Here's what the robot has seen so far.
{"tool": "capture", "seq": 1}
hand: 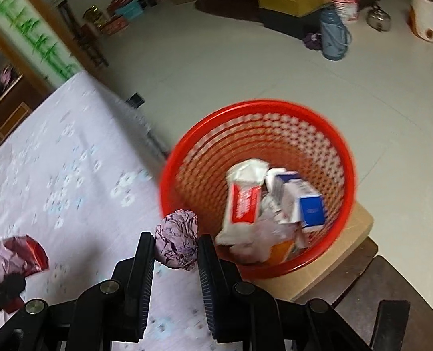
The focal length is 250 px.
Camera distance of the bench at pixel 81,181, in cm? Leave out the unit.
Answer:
36.8
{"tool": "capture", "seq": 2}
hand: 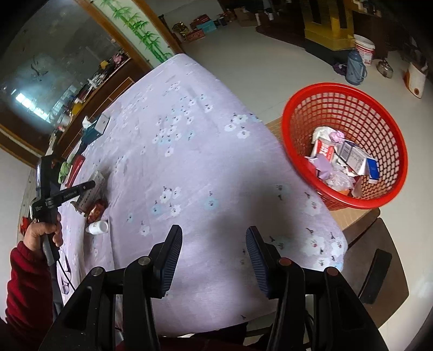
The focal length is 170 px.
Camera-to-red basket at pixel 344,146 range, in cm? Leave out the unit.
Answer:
23.3
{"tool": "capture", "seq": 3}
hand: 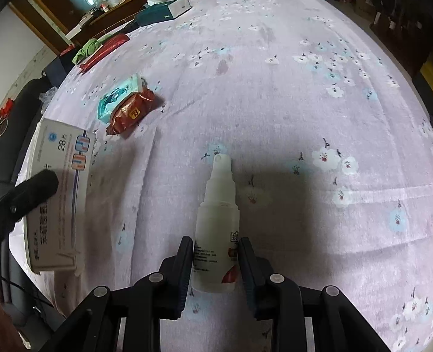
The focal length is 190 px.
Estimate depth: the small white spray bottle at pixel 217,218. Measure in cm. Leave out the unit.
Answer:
11.3
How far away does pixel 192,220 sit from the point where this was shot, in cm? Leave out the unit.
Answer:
14.7
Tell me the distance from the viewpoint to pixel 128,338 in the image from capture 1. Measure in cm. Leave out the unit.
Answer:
6.3
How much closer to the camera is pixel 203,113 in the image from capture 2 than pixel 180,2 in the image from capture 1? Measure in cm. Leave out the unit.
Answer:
270.9
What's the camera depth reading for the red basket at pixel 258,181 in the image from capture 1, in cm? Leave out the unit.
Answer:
34.5
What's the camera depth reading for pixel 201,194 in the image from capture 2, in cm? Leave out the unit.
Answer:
24.2
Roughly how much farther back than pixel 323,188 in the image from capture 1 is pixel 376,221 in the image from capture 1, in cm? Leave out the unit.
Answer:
59.3
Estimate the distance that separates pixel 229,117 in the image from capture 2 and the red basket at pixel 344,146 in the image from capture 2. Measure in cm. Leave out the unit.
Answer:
22.4
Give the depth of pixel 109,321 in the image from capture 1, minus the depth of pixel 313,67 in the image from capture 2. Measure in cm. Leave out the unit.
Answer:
-109.9
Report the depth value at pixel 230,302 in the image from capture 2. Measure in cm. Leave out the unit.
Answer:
16.4
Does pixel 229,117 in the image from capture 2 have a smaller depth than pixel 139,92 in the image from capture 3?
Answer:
no
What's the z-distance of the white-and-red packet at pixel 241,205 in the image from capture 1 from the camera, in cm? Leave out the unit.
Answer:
34.1
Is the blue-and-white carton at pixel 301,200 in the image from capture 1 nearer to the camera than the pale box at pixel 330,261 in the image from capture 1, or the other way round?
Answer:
blue-and-white carton
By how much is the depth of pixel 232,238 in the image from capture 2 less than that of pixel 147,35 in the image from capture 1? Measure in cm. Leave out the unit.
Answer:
249.5
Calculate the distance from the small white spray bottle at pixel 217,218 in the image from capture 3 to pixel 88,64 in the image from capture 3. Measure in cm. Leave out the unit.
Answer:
56.7
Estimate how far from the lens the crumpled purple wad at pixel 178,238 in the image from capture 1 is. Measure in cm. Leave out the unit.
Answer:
11.7
